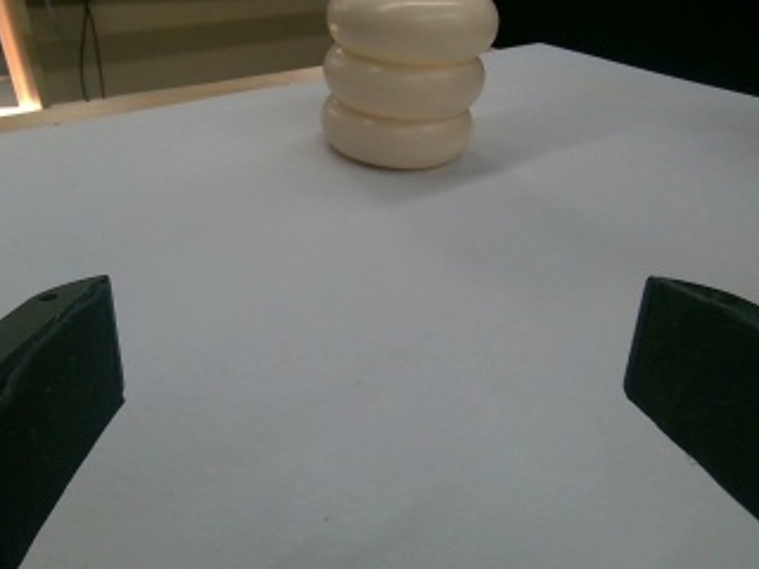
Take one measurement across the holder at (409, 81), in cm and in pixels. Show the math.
Physical size: about 9.4 cm
Edges: (328, 85), (482, 85)
Size in pixels = 482 - 328 = 154 px
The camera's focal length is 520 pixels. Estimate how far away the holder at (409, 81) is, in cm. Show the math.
Depth = focal length * physical size / size in pixels = 520 * 9.4 / 154 = 31.7 cm
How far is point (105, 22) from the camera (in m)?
1.36
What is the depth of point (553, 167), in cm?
35.3
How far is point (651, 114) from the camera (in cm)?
45.2
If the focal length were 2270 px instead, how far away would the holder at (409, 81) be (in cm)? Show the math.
Depth = focal length * physical size / size in pixels = 2270 * 9.4 / 154 = 138.6 cm
